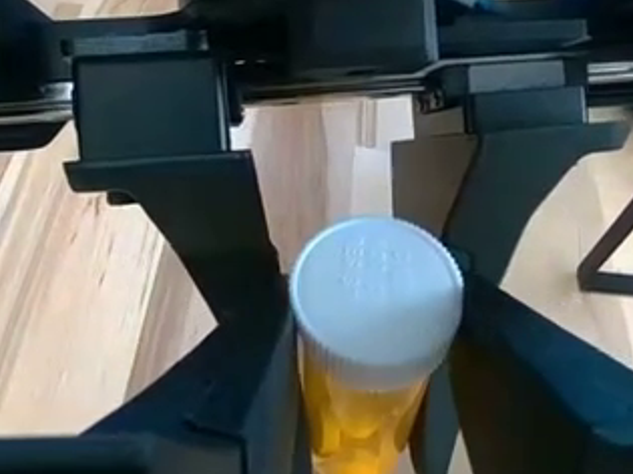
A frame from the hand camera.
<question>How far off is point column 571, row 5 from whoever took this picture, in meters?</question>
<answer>It's 0.127 m away.</answer>
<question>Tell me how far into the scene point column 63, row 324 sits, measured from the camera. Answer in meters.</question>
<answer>Maybe 0.287 m.</answer>
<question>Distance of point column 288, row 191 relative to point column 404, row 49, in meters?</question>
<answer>roughly 0.235 m</answer>
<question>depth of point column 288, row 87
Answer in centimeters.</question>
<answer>11.4 cm from the camera.</answer>
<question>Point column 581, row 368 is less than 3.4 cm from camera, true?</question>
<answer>no</answer>
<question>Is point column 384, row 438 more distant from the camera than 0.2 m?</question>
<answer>no</answer>
